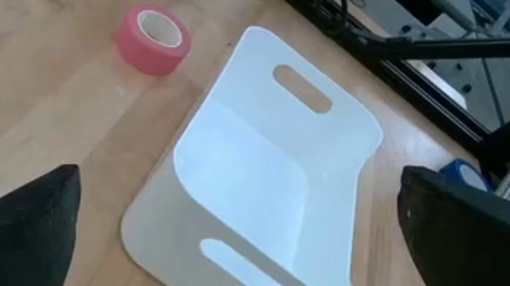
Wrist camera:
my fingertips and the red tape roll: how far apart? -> It's 31.1 cm.
